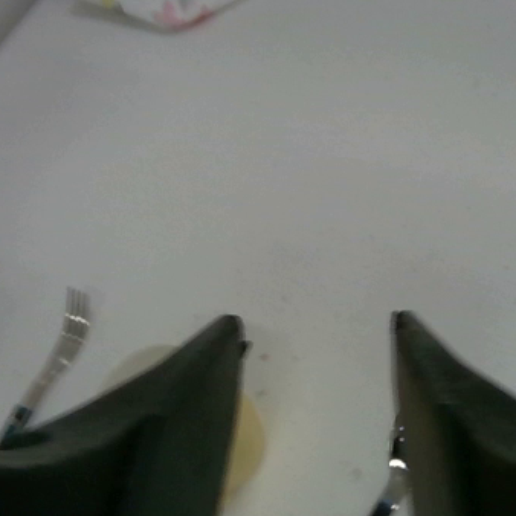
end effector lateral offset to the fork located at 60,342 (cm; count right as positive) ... -22.2
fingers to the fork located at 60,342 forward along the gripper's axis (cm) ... 17.8
